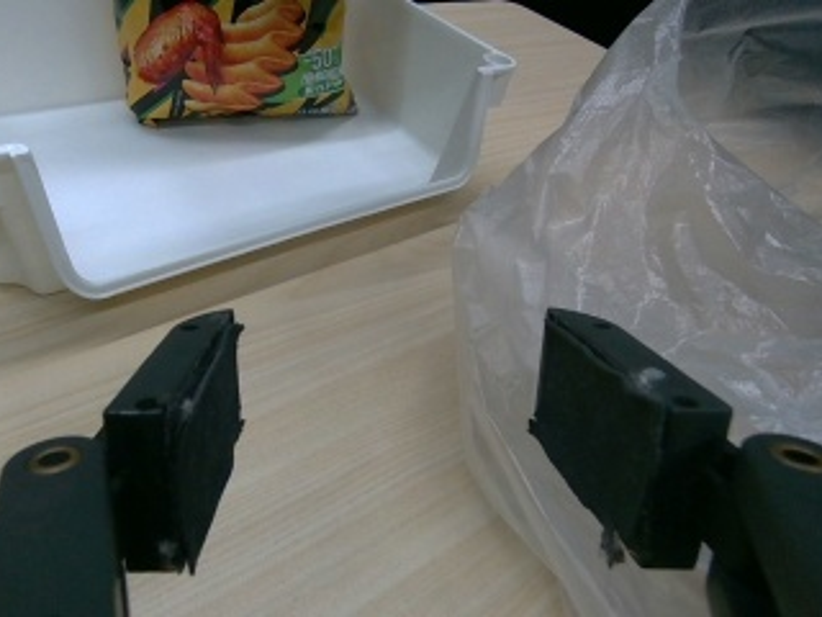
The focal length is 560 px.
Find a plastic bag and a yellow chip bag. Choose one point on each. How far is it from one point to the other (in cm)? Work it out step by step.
Plastic bag: pixel (689, 219), depth ≈ 15.5 cm
Yellow chip bag: pixel (224, 57), depth ≈ 32.4 cm
Difference in the image plane ≈ 20.6 cm
Depth difference = 32.4 − 15.5 = 16.9 cm
Distance = √(difference in the image plane² + depth difference²) = √(20.6² + 16.9²) = 26.6 cm
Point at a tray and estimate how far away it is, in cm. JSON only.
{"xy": [98, 204], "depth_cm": 29.7}
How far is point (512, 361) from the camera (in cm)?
18.1
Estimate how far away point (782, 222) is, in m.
0.145
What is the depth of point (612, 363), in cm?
8.2
